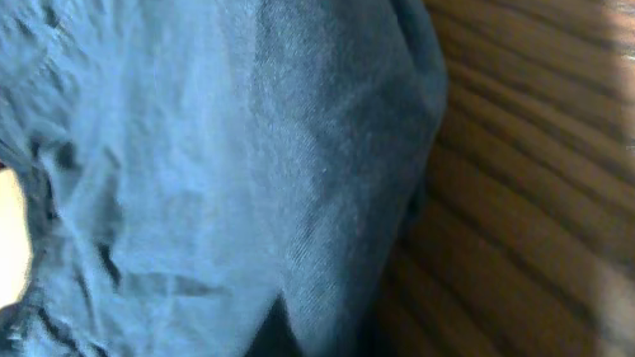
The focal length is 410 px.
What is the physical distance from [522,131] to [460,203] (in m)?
0.02

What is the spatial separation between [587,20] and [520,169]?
32 millimetres

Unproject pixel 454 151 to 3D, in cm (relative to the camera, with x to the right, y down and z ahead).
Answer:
(3.2, -0.6, 9.8)

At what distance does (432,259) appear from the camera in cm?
10.1

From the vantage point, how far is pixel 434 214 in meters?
0.10

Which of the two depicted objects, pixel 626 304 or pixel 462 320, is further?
pixel 462 320

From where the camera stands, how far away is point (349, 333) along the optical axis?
68 mm

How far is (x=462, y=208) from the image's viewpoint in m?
0.10

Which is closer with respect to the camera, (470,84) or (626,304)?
(626,304)

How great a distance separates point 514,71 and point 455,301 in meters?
0.05

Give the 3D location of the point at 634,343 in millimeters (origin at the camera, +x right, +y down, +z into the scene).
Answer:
(56, 29, 74)

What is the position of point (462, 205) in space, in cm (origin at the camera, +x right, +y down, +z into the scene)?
(3.4, 0.6, 9.6)

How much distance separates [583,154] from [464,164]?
0.079 ft

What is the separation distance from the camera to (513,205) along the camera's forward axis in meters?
0.09

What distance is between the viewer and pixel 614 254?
0.08 metres

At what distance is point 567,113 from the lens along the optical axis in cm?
8.2

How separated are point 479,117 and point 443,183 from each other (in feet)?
0.06

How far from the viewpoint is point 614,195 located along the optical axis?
0.250ft

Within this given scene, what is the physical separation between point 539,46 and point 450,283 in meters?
0.06

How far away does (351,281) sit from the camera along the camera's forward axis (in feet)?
0.26
